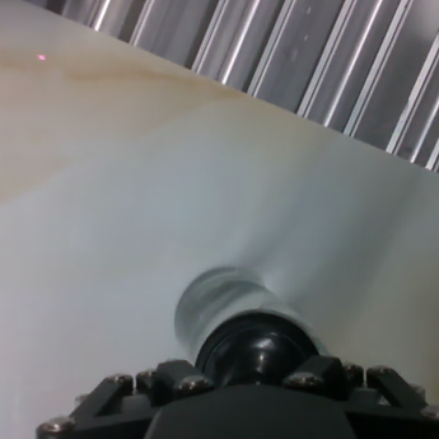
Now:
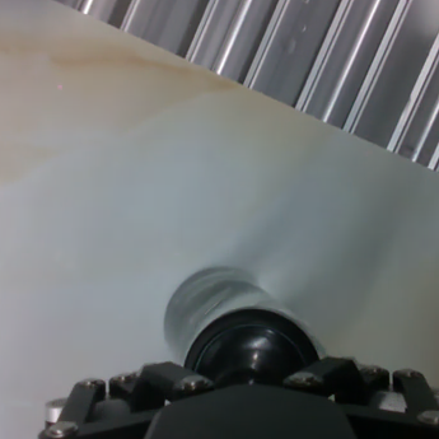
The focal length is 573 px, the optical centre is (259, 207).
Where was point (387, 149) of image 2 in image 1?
[386, 151]
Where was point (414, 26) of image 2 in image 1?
[412, 31]
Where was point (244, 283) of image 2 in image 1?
[250, 283]
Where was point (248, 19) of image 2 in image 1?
[252, 30]
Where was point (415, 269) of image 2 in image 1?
[413, 265]
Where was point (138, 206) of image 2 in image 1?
[148, 211]
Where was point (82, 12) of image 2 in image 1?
[93, 28]
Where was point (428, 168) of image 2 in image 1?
[425, 168]
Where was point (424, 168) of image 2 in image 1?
[422, 168]
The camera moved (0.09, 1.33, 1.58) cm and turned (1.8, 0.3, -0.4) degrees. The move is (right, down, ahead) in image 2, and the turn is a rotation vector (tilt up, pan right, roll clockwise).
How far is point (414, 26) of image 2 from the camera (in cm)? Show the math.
In image 1: (412, 31)
Lens distortion: small
Corrected for the turn = (412, 31) rotated by (-1.8, -0.3, 0.4) degrees = (409, 52)
Parallax in y = 52 − 26 = 26 px
Pixels from centre = 52 − 207 = -155 px
Depth = (focal length × move down − pixels from centre × move ahead) ÷ parallax = (573 × 1.33 − (-155) × 1.58) ÷ 26 = (762.09 − (-244.9)) ÷ 26 = 1006.99 ÷ 26 = 38.7 cm
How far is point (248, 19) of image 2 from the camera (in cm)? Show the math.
In image 1: (252, 30)
Lens distortion: small
Corrected for the turn = (252, 30) rotated by (-1.8, -0.3, 0.4) degrees = (250, 49)
Parallax in y = 49 − 19 = 30 px
Pixels from centre = 49 − 207 = -158 px
Depth = (focal length × move down − pixels from centre × move ahead) ÷ parallax = (573 × 1.33 − (-158) × 1.58) ÷ 30 = (762.09 − (-249.64)) ÷ 30 = 1011.73 ÷ 30 = 33.7 cm
